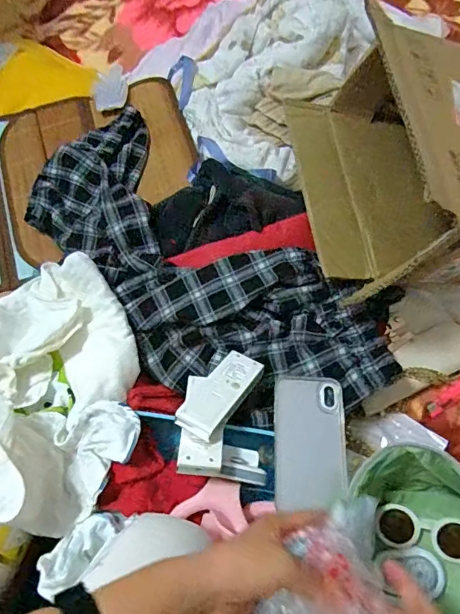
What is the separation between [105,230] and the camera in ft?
2.182

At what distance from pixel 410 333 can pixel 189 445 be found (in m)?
0.347

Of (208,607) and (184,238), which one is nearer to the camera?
(208,607)

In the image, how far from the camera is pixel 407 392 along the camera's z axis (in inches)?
25.22

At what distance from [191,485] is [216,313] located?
200mm

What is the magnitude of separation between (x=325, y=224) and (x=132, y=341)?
28.7 centimetres

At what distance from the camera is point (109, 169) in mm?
727

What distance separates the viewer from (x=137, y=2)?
1.002 m

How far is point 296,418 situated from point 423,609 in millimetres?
221

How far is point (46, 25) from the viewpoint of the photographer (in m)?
0.965

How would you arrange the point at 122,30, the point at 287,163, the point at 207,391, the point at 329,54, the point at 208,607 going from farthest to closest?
the point at 122,30
the point at 329,54
the point at 287,163
the point at 207,391
the point at 208,607

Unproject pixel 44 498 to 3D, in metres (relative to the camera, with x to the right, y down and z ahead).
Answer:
(-0.204, 0.210, 0.537)

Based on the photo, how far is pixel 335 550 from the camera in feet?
1.246

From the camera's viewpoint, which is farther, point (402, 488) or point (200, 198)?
point (200, 198)

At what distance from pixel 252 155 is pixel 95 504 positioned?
0.497 m

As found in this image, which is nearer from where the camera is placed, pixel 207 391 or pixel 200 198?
pixel 207 391

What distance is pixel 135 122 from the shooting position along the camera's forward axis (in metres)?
0.796

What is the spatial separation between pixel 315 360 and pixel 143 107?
51.3 centimetres

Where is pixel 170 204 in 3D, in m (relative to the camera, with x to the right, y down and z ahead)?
(-0.081, -0.141, 0.673)

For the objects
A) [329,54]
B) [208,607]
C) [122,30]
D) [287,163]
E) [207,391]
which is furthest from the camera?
[122,30]

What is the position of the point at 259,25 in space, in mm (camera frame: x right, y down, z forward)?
(50, -478, 827)

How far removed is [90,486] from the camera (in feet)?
1.684

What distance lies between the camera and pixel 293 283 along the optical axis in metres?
0.608
